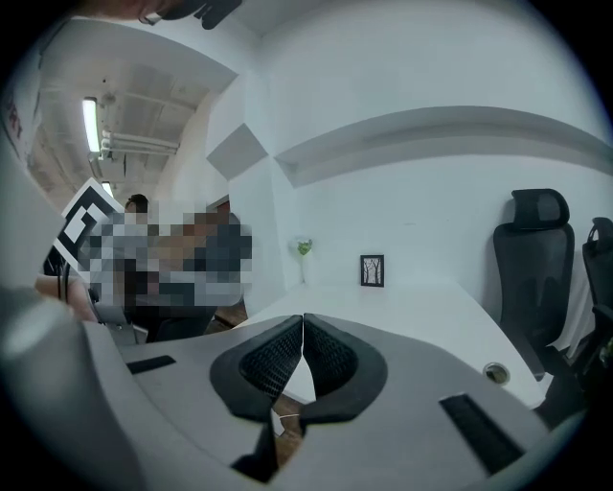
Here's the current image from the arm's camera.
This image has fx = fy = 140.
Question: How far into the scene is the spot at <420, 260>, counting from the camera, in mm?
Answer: Roughly 554 mm from the viewpoint.

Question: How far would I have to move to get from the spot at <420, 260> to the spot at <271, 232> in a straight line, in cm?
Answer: I'd say 72.5 cm.

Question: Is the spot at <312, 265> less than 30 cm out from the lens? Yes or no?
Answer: No

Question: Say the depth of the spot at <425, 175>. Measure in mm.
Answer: Somewhere near 503 mm.

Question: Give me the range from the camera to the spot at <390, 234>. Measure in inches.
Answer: 24.2 in or so.

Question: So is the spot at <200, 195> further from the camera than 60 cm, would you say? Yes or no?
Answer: Yes

